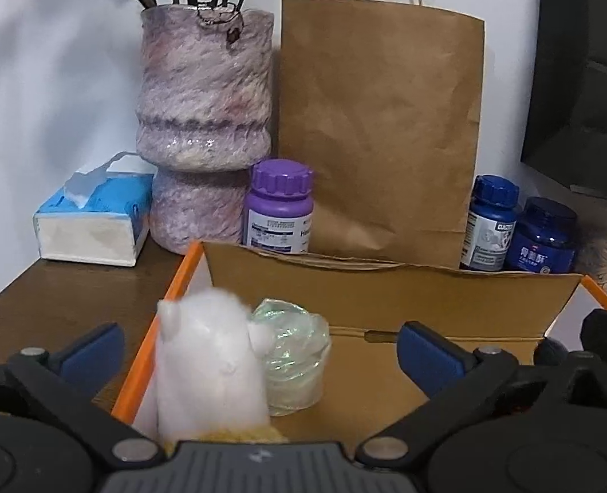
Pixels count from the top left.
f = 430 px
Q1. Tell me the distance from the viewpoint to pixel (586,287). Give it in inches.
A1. 11.9 inches

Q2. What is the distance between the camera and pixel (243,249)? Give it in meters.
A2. 0.296 meters

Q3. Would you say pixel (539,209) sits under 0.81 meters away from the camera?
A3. yes

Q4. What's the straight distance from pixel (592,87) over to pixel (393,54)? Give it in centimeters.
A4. 19.6 centimeters

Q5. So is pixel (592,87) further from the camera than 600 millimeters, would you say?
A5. no

